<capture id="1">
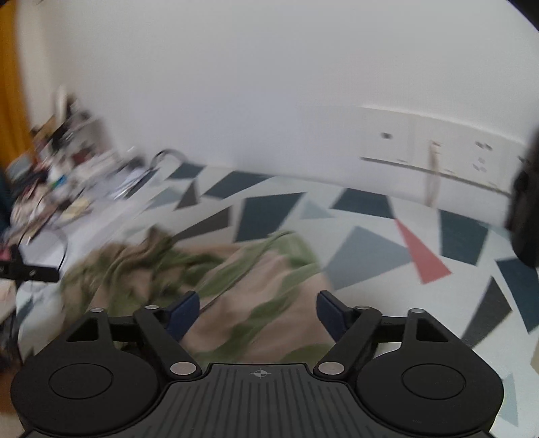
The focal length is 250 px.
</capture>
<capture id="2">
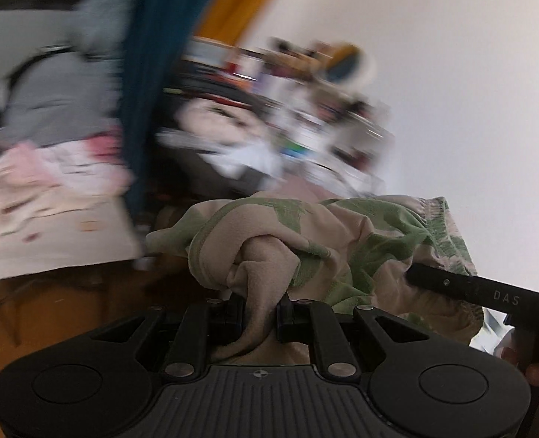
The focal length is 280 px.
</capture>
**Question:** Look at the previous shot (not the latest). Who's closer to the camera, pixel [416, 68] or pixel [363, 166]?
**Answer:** pixel [416, 68]

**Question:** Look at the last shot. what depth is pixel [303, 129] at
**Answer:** 82.4 centimetres

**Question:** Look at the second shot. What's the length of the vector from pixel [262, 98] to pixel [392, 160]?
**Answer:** 50.6 centimetres

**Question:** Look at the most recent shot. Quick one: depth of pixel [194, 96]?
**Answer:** 81.7 centimetres

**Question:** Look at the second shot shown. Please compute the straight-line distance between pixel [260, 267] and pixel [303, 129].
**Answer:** 77.3 centimetres

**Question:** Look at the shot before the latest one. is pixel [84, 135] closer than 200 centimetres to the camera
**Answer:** yes

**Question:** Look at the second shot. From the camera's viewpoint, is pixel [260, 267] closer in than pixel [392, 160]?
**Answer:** yes

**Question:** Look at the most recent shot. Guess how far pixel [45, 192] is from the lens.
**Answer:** 53.9 centimetres

